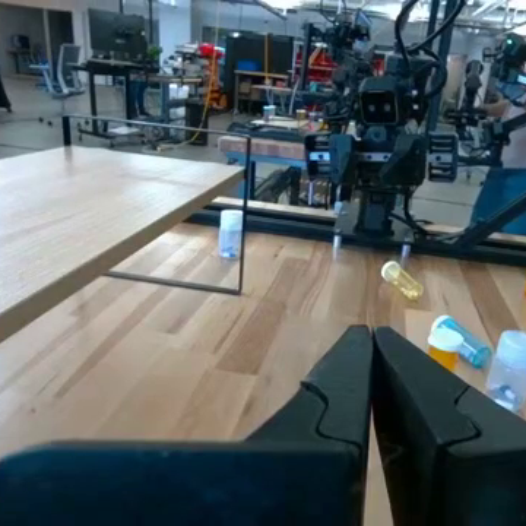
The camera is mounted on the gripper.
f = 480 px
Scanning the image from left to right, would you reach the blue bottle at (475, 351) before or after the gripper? after
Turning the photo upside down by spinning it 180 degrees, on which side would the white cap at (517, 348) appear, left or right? left
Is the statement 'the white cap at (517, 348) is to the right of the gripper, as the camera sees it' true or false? true
